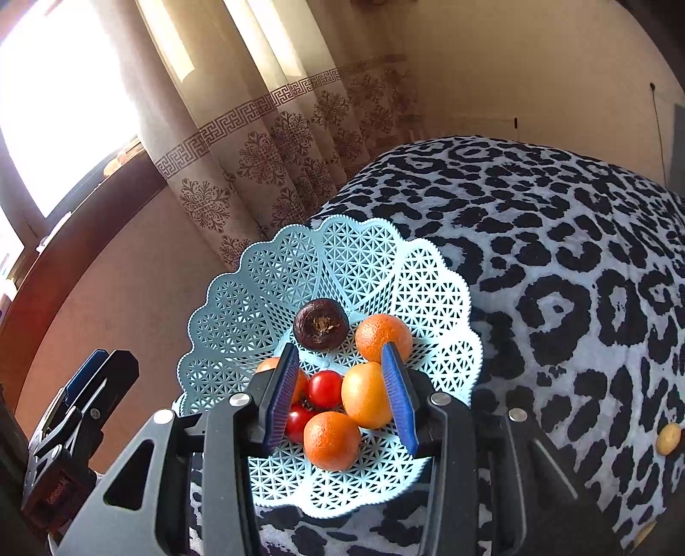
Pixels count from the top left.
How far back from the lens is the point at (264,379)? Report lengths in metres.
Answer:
Looks like 0.089 meters.
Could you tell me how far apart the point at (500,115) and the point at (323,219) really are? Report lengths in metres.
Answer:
Best guess: 1.430 meters.
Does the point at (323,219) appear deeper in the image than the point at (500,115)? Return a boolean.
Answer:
False
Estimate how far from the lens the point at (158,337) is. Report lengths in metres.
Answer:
It's roughly 0.527 meters from the lens.
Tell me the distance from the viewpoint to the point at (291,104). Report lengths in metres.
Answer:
It's roughly 0.591 meters from the lens.
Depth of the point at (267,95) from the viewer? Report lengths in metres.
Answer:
About 0.508 meters from the camera.
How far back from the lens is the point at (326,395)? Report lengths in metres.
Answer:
Roughly 0.165 meters.
